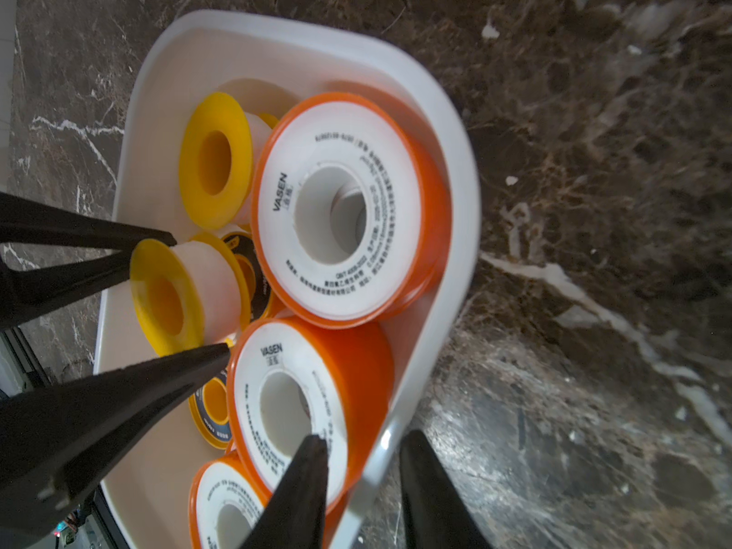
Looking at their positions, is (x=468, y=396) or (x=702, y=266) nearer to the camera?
(x=702, y=266)

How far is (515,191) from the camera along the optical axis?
125 mm

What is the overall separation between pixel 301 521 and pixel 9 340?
65.9 cm

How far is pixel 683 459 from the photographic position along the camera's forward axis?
0.106m

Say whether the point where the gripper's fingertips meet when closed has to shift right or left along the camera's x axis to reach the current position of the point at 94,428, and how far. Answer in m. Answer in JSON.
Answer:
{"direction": "left", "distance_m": 0.079}

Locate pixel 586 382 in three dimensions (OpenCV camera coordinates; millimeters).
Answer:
(84, 38, 118)

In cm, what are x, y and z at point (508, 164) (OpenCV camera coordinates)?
(5.8, -4.2, 12.5)

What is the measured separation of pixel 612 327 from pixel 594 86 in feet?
0.266

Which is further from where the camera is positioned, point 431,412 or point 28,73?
point 28,73

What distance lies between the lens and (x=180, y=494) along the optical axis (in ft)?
0.615

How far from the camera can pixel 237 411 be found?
0.136 meters

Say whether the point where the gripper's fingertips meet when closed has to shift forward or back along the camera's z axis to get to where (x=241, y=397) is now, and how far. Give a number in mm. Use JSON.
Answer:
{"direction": "forward", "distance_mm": 39}

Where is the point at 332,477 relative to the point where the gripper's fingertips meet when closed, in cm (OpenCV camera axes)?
(-1.2, 1.8, 1.5)

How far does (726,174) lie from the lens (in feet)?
0.317

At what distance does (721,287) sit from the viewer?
9.9 cm

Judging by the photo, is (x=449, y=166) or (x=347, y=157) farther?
(x=347, y=157)

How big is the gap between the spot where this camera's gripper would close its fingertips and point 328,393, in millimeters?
21

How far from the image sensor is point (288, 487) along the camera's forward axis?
0.070 metres

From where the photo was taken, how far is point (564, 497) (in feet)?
0.408

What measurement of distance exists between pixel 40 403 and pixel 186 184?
0.327 feet

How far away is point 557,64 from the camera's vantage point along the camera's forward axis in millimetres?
115

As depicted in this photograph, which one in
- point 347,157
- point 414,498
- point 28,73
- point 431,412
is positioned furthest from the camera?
point 28,73

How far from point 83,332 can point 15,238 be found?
29.9cm

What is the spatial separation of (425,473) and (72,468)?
127 mm

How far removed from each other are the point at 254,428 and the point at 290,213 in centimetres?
8.7

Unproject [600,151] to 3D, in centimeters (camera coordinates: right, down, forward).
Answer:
(8.4, -4.1, 11.1)

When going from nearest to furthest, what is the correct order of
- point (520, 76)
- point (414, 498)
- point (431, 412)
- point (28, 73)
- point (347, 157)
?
point (414, 498) < point (347, 157) < point (520, 76) < point (431, 412) < point (28, 73)
